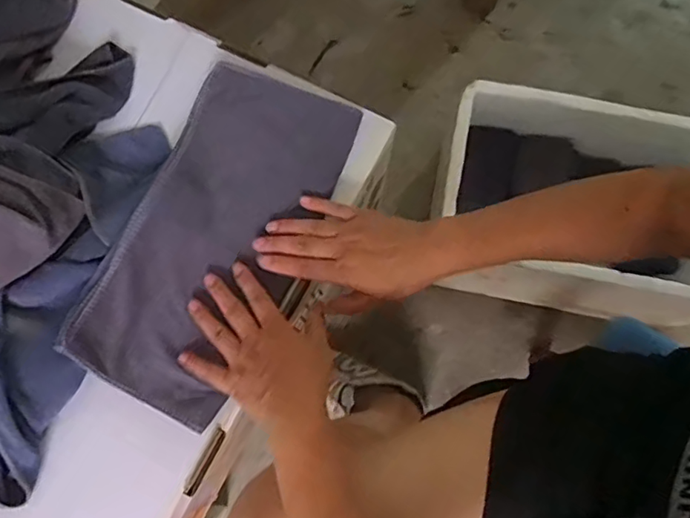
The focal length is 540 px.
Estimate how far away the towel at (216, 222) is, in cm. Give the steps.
Opposite edges: (300, 89), (130, 394)
Physical size ≈ 34.0 cm
Apparent size = √((300 − 130)² + (394 − 89)²) = 349 px
Distance from the camera = focal length × physical size / apparent size = 540 × 34.0 / 349 = 52.6 cm
